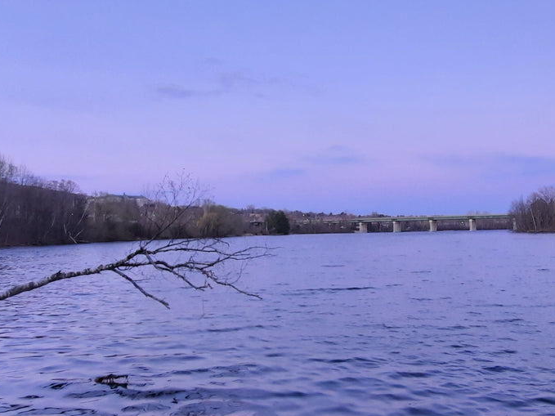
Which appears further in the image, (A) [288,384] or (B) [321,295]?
(B) [321,295]

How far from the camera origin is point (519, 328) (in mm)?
14636

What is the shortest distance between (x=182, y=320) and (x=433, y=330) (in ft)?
26.6

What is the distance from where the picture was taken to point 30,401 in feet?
33.4

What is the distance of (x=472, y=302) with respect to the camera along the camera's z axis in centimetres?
2024

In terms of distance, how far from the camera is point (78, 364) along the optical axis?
13.1 metres

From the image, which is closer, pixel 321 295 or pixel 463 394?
pixel 463 394

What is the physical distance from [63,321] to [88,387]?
9747 millimetres

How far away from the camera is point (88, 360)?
44.3 ft

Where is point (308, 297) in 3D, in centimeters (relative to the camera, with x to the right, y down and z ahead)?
(143, 371, 2392)

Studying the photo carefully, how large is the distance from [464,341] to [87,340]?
32.3ft

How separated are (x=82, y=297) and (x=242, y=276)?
37.1ft

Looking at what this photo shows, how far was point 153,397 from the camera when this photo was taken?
10004 millimetres

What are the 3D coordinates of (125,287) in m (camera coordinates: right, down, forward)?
(-7.79, 4.18, 32.22)

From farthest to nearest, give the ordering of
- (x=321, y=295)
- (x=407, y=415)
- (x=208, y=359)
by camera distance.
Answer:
1. (x=321, y=295)
2. (x=208, y=359)
3. (x=407, y=415)

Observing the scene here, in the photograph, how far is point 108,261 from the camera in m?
52.1

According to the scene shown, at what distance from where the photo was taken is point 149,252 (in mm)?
11080

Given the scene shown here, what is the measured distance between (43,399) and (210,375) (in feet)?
9.11

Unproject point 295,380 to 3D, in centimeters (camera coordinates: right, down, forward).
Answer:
(40, 315, 1064)

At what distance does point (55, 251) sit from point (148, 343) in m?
75.4

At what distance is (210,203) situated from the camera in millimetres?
15960

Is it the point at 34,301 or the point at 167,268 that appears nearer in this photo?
the point at 167,268

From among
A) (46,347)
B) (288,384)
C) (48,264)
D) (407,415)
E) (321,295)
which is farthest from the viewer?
(48,264)
